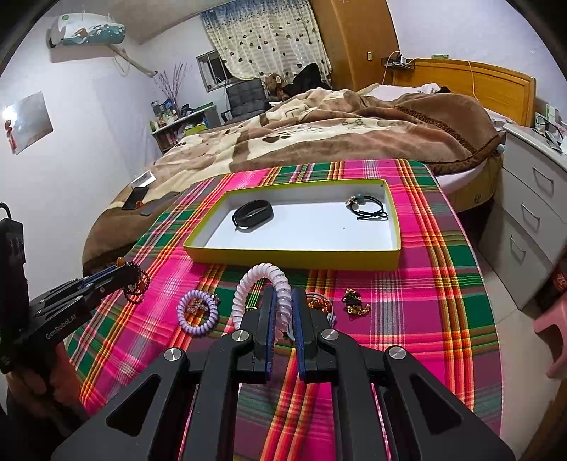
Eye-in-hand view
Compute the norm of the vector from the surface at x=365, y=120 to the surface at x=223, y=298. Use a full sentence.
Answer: In the real scene, the surface at x=365, y=120 and the surface at x=223, y=298 are separated by 98.6 centimetres, point to point.
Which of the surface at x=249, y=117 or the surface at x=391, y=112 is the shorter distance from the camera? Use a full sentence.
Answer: When the surface at x=249, y=117 and the surface at x=391, y=112 are compared by distance to the camera, the closer is the surface at x=391, y=112.
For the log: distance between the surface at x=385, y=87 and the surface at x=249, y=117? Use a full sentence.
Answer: The straight-line distance between the surface at x=385, y=87 and the surface at x=249, y=117 is 134.9 centimetres.
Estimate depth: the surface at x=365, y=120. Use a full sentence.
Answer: In this image, the depth of the surface at x=365, y=120 is roughly 85.8 centimetres.
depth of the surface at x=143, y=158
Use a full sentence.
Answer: The distance between the lens and the surface at x=143, y=158 is 190.5 centimetres.
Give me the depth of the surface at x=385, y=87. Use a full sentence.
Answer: The estimated depth of the surface at x=385, y=87 from the camera is 129.0 centimetres.
